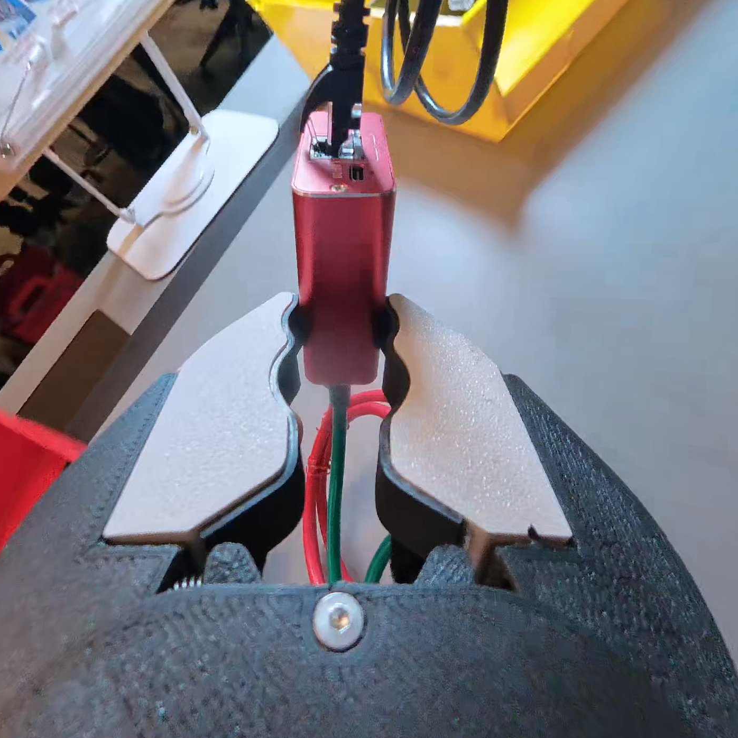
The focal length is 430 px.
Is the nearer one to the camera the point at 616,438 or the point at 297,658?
the point at 297,658

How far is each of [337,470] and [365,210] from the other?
99 mm

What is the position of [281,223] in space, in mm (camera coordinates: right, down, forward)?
(-86, -140, 385)

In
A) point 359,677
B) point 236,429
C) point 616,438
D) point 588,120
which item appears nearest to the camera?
point 359,677

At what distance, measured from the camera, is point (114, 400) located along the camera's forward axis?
1.266 feet

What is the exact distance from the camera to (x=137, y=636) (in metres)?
0.050

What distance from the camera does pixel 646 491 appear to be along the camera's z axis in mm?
214

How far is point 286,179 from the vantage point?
0.405 m

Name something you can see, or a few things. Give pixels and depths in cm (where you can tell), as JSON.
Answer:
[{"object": "red switch", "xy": [342, 256], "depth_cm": 10.6}, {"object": "black ethernet cord", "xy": [350, 3]}, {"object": "green cord", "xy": [335, 498]}, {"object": "yellow bin", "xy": [548, 3], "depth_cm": 34.6}]

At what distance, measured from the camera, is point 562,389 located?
24.2 cm

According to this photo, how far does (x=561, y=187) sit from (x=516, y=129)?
0.071 meters

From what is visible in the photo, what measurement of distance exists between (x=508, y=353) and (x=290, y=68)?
0.460 metres

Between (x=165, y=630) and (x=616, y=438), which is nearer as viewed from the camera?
(x=165, y=630)

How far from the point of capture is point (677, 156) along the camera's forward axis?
262 mm

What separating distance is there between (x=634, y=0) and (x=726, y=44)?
0.088 m

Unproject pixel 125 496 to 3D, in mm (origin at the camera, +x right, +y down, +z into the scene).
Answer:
(-39, 20, 67)

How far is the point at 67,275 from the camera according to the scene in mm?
1492

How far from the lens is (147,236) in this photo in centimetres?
46.1
